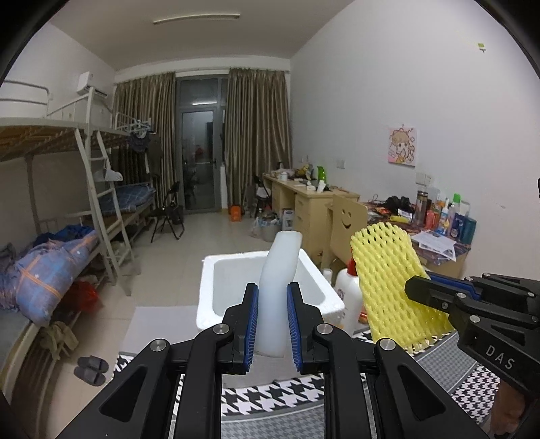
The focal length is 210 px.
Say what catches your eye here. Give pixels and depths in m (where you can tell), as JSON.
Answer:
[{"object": "white foam strip", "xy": [278, 287], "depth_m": 0.123}, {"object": "yellow net", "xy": [392, 287]}, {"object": "open white foam box", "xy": [216, 297]}]

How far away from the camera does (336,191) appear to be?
201.4cm

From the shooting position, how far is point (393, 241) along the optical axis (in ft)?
0.52

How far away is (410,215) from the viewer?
44.41 inches

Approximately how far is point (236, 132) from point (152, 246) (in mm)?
2306

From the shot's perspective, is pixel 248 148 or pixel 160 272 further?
pixel 248 148

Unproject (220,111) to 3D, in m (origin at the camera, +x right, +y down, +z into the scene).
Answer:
(-0.916, -2.221, 3.199)

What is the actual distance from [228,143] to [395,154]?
108.88 inches

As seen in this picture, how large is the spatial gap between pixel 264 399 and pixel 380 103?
2033 mm

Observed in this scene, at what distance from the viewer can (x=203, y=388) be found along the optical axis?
0.158ft

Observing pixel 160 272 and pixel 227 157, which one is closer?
pixel 160 272

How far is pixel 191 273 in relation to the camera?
1.91 metres

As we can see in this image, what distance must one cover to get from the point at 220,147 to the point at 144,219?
1820mm

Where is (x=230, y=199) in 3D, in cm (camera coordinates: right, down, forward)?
(-72.7, -62.8, 360.5)

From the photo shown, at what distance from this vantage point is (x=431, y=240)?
0.83 metres

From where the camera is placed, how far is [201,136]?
3.30 metres

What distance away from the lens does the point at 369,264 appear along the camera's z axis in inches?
6.03

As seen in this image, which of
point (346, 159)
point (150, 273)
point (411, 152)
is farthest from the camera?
point (346, 159)
